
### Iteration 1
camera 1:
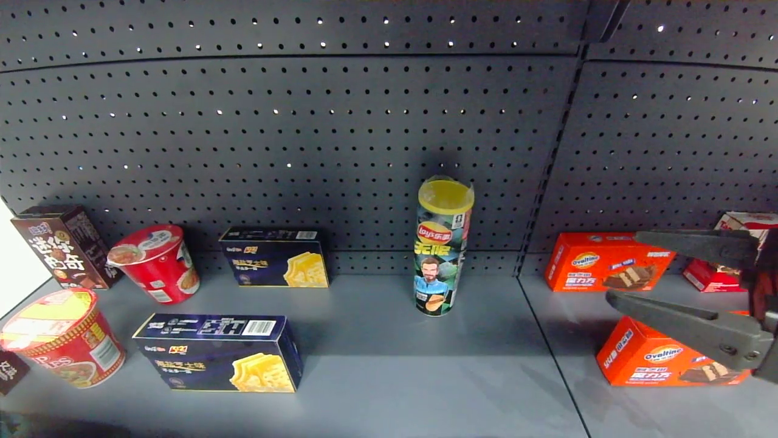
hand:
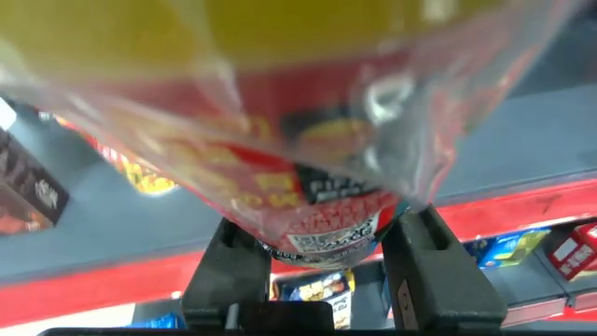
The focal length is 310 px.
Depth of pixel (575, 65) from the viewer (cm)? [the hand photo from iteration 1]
40.0 centimetres

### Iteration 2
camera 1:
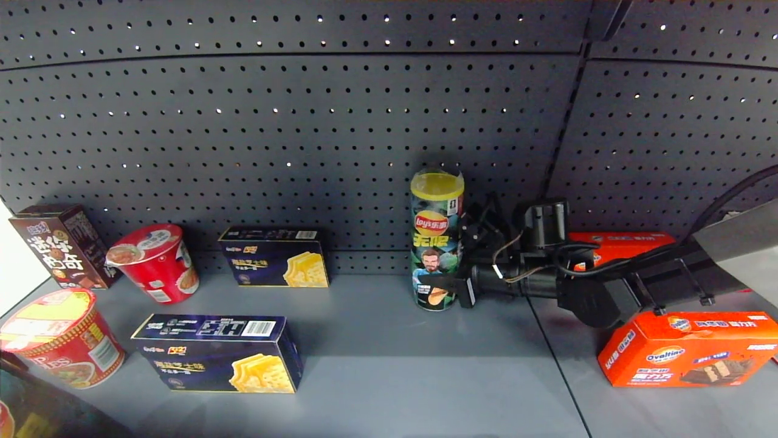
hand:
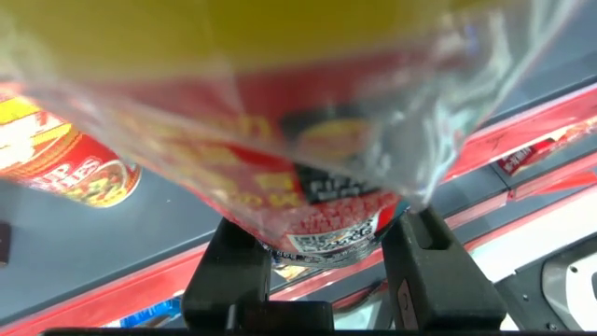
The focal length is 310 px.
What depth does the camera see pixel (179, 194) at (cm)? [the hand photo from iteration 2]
29.3 centimetres
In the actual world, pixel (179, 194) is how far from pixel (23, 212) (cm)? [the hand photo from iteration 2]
15.6 centimetres
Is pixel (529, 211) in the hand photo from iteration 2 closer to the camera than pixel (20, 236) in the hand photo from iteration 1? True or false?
False
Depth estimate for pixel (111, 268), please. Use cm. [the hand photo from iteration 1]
26.5 centimetres
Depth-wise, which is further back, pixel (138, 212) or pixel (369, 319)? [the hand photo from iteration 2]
Pixel (369, 319)
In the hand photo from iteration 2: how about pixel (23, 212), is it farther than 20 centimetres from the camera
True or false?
True
